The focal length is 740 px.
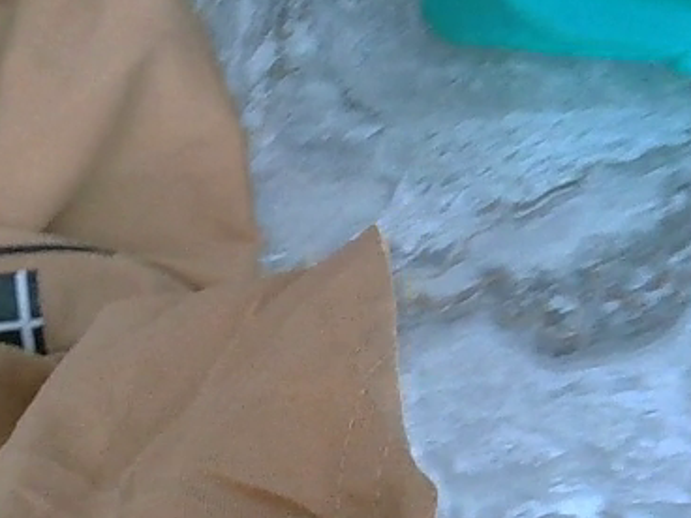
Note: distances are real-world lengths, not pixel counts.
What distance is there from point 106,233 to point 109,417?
9.6 cm

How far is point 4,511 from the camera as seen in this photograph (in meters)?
0.158

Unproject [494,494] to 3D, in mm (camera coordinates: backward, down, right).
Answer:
(-282, 92, 58)

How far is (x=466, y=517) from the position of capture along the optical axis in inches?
10.93

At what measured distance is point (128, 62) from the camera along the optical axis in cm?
25.0

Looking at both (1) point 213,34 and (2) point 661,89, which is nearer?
(1) point 213,34

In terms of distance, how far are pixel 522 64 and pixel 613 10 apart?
0.371ft

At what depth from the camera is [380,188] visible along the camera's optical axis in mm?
276

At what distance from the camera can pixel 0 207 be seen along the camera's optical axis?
0.731 feet

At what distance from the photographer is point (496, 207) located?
0.290 meters

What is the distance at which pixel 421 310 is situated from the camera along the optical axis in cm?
27.8

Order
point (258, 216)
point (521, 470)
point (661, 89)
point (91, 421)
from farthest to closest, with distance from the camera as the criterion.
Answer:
point (661, 89) → point (521, 470) → point (258, 216) → point (91, 421)

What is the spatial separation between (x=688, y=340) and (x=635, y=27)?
0.567 ft

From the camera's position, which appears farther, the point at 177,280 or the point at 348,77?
the point at 348,77

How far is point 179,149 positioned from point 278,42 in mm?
55

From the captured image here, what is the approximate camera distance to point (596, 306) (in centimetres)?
30.1

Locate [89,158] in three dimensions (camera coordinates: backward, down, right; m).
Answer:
(-0.239, -0.033, -0.084)

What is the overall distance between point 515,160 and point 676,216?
0.079 meters

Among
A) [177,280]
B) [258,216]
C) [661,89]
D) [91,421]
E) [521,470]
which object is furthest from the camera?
[661,89]

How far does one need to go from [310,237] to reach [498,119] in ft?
0.296

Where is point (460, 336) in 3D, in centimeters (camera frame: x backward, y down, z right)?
(-28.2, 3.0, 4.4)

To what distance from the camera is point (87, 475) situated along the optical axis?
6.13 inches

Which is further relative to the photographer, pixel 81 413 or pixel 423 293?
pixel 423 293
